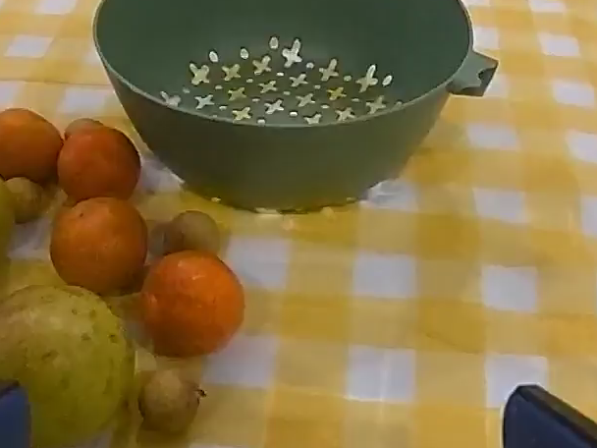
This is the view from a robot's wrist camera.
If the arm reached for the image centre instead of the small round brown fruit at x=168, y=397, which way would it need to shift to reach the small round brown fruit at x=168, y=397, right or left?
left
If the length of the green bowl at x=282, y=69 is found by multiplying the length of the small round brown fruit at x=168, y=397 by some factor, would a factor bigger than 1 be wrong?
no
Poking the small round brown fruit at x=168, y=397 so it moves toward the image's vertical centre line: right or left side?
left
With a single light equally far from each, which of the small round brown fruit at x=168, y=397 or the green bowl at x=282, y=69 would shade a bigger patch of the surface behind it?
the green bowl
